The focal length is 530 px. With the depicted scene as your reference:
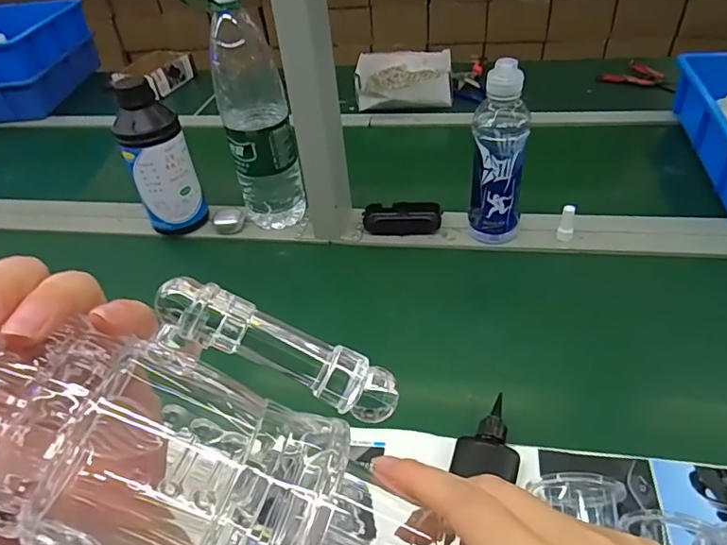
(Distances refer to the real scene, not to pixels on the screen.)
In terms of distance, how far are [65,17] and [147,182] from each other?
2.892 ft

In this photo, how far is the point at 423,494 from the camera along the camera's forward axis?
0.192 meters

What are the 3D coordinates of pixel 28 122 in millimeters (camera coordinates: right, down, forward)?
(-739, -332, 1169)

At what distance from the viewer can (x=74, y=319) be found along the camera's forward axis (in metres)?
0.173

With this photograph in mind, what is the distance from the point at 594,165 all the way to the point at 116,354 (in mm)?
954

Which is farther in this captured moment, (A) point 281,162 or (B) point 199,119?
(B) point 199,119

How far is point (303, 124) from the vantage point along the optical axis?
643mm

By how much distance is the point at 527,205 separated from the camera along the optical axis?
97.5cm

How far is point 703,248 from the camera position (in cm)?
68.3

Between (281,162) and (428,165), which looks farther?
(428,165)

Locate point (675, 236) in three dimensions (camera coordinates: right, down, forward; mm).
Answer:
(415, -48, 699)

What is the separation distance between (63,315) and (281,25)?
0.489 metres

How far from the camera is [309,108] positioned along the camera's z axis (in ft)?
2.063

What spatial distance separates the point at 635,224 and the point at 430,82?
0.515 m

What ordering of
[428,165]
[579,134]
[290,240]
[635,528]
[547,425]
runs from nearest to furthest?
[635,528] < [547,425] < [290,240] < [579,134] < [428,165]

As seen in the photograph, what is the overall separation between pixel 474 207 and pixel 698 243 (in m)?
0.295

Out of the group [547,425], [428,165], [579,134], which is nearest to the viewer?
[547,425]

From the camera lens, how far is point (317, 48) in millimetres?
592

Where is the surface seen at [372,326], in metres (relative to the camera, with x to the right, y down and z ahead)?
(0.014, 0.079, 0.774)

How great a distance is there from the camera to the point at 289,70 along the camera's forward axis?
1.959ft

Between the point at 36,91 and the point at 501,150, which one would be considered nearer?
the point at 501,150

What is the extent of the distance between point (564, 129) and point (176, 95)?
90.4cm

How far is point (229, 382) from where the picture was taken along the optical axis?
0.200m
